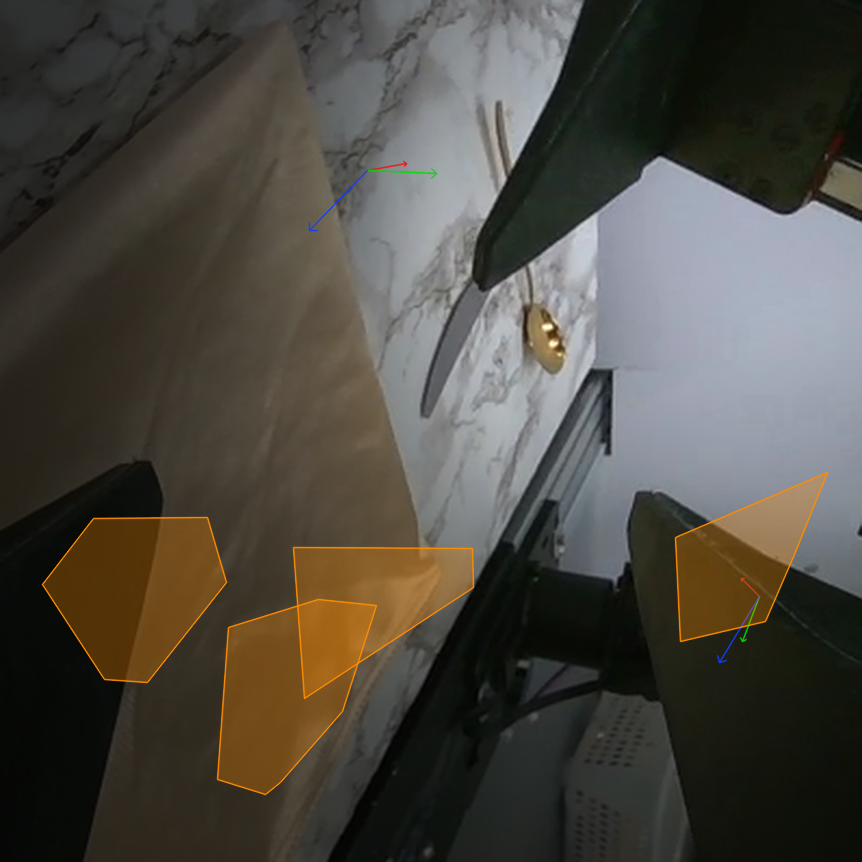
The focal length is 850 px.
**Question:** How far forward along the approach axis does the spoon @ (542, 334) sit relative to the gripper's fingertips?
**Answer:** About 31.1 cm, forward only.

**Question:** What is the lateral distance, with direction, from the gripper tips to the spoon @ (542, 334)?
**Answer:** Just about 8.3 cm right.

